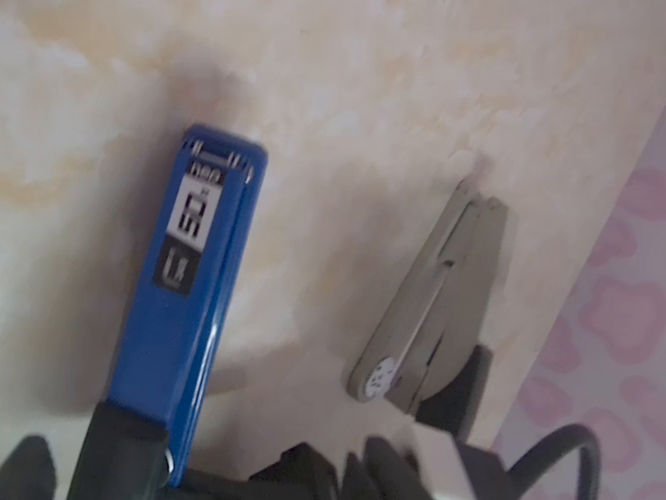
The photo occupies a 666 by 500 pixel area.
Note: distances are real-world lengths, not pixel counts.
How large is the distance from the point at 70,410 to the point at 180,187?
0.105m

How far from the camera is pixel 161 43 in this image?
17.4 centimetres

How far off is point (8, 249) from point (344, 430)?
306 millimetres

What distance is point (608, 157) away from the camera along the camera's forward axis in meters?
0.595

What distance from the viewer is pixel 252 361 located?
30.1 centimetres

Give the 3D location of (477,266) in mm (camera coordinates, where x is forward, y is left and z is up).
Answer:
(378, -84, -6)

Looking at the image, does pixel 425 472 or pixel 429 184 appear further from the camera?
pixel 429 184

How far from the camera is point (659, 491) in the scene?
71.8cm

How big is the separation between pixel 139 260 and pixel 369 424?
0.930 ft

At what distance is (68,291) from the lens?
0.628 ft

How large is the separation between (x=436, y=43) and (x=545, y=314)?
1.428ft

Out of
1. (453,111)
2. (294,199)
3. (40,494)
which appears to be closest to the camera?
(40,494)

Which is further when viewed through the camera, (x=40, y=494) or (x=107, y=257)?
(x=107, y=257)

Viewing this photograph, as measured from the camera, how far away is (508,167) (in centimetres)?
43.6

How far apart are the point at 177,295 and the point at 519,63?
28.8 cm

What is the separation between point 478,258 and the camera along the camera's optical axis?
380 mm

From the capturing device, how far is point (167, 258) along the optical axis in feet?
0.604

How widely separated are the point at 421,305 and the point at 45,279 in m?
0.268

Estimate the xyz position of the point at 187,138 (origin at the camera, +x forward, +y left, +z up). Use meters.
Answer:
(0.186, 0.051, 0.036)

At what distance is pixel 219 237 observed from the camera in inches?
7.19

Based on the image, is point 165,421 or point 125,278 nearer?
point 165,421

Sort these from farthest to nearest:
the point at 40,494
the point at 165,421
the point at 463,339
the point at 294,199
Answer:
the point at 463,339
the point at 294,199
the point at 165,421
the point at 40,494

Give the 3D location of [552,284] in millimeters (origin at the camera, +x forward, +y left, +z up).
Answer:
(642, -212, -26)
